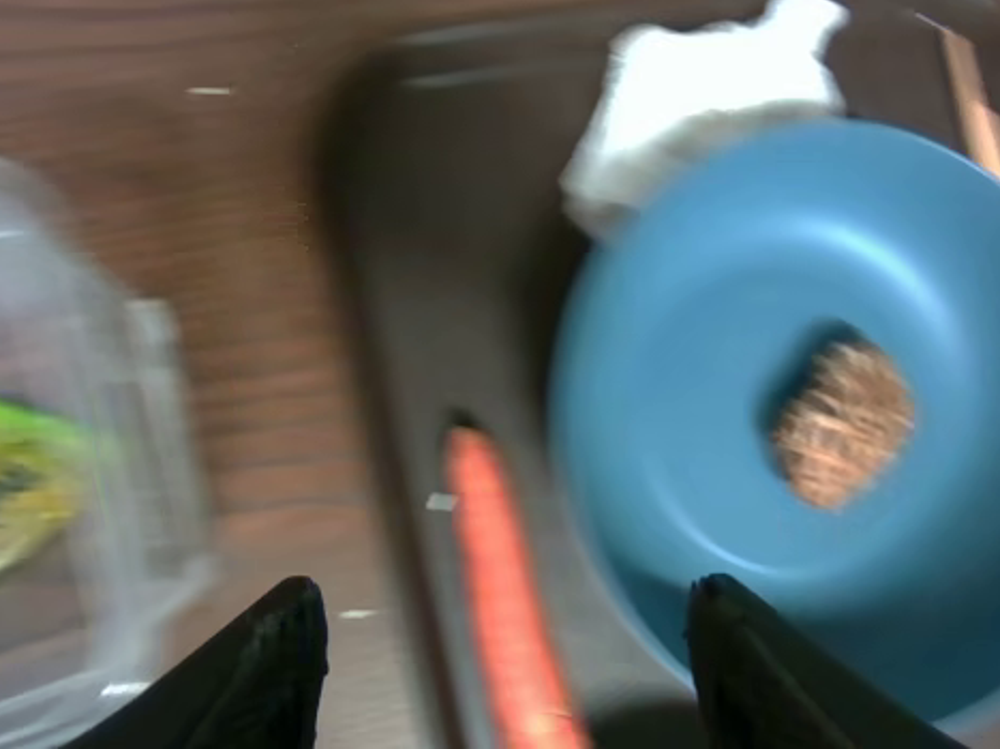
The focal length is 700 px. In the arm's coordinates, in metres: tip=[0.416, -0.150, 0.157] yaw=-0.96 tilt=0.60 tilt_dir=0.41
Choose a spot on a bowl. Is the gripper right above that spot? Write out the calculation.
Bowl: at (834, 234)
Where the gripper would land: (443, 512)
Offset right in the picture: about 0.146 m
Offset up in the picture: about 0.108 m
Picture right, in the arm's axes = (cos(yaw), sin(yaw)) = (cos(-0.96), sin(-0.96)) = (0.574, -0.819)
Picture up, in the arm's axes = (-sin(yaw), cos(yaw)) = (0.819, 0.574)
Move = offset right * picture right + offset up * picture up = 0.146 * (0.574, -0.819) + 0.108 * (0.819, 0.574) = (0.172, -0.058) m
Target = tip + move = (0.416, -0.150) + (0.172, -0.058) = (0.588, -0.208) m
Length of the move = sqrt(0.172^2 + (-0.058)^2) = 0.182 m
Lined up (within 0.02 m)? 0.182 >= 0.02, so no
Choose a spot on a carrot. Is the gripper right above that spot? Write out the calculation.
Carrot: at (529, 696)
Where the gripper would land: (443, 512)
Offset right in the picture: about 0.028 m
Offset up in the picture: about -0.058 m
Picture right, in the arm's axes = (cos(yaw), sin(yaw)) = (cos(-0.96), sin(-0.96)) = (0.574, -0.819)
Picture up, in the arm's axes = (-sin(yaw), cos(yaw)) = (0.819, 0.574)
Move = offset right * picture right + offset up * picture up = 0.028 * (0.574, -0.819) + (-0.058) * (0.819, 0.574) = (-0.031, -0.056) m
Target = tip + move = (0.416, -0.150) + (-0.031, -0.056) = (0.385, -0.206) m
Length of the move = sqrt((-0.031)^2 + (-0.056)^2) = 0.064 m
Lined up (within 0.02 m)? 0.064 >= 0.02, so no
